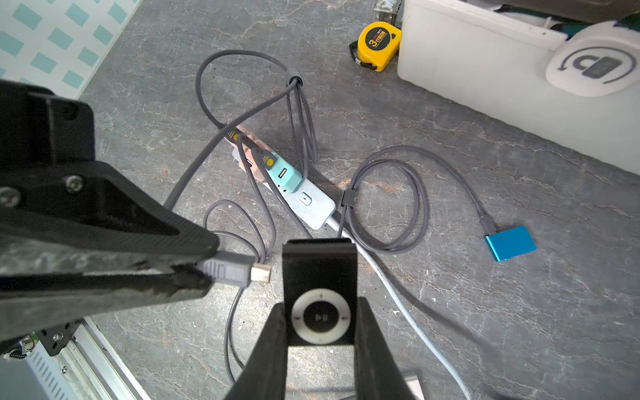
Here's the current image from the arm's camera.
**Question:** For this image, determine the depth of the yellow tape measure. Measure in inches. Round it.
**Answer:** 13 inches

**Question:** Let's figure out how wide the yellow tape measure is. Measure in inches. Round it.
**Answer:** 2 inches

